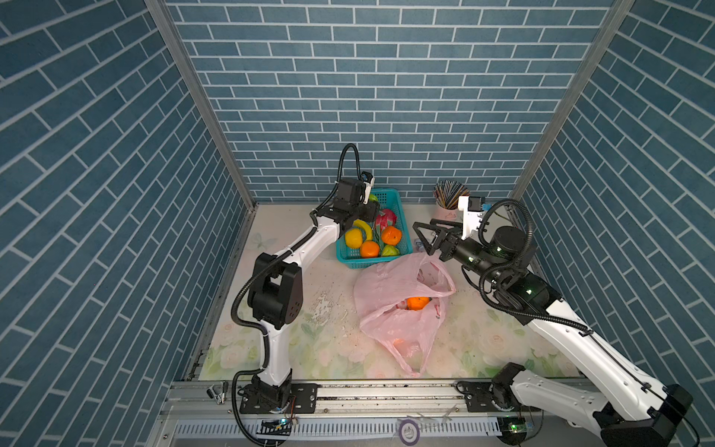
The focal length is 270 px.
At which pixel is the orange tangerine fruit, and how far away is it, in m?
(369, 249), 1.036 m
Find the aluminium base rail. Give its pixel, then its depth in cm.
(409, 405), 74.7 cm
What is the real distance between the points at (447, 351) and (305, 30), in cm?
101.8
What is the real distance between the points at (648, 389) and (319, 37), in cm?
101.9
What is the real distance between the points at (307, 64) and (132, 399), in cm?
98.9
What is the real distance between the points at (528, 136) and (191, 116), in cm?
116.6
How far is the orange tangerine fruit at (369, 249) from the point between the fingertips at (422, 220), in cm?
42.8
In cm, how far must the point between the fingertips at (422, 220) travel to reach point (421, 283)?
19.3
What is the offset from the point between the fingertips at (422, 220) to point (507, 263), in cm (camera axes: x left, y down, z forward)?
-12.3, 8.0, -15.0
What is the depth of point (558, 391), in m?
0.557
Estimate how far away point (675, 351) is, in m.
0.605
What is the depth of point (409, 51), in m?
0.796
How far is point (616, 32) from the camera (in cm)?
74.6
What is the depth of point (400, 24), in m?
0.745
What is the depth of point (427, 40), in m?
0.779
